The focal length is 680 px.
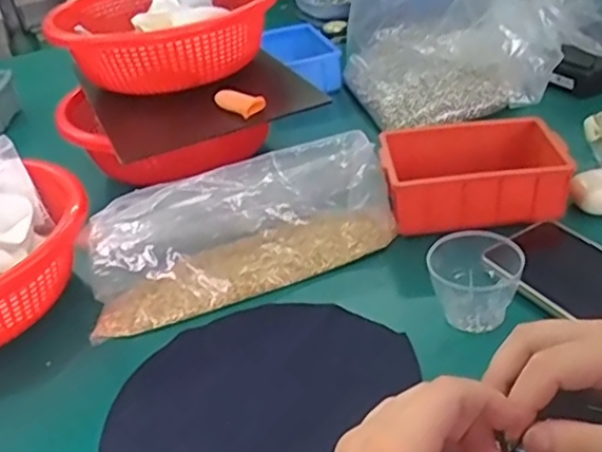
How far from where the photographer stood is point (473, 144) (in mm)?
598

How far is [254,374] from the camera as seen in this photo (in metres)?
0.440

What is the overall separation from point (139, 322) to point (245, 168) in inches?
5.72

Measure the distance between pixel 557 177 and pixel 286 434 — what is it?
0.955 ft

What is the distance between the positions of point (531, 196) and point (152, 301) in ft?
1.016

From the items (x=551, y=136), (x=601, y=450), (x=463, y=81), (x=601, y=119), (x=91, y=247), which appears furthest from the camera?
(x=463, y=81)

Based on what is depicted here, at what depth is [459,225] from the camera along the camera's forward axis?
54.9 cm

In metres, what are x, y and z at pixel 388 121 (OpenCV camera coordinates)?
(0.093, -0.111, 0.718)

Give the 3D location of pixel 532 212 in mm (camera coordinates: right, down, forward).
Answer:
(189, -11, 543)

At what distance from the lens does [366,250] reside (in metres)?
0.550

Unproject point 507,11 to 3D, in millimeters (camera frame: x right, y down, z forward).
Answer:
(193, -200, 622)

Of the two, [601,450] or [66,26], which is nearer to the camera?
[601,450]

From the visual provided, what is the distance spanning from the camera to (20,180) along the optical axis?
0.577 m

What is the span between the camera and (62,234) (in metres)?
0.527

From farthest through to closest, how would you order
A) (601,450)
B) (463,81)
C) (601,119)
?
(463,81) → (601,119) → (601,450)

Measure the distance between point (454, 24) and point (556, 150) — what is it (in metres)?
0.224

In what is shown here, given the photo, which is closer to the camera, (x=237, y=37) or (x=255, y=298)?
(x=255, y=298)

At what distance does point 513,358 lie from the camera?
30.8 centimetres

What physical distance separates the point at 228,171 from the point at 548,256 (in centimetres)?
26.5

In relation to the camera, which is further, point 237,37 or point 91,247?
point 237,37

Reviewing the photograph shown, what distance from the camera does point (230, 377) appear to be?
1.454 feet

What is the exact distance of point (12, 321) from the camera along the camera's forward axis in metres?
0.487

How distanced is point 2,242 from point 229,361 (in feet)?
0.732
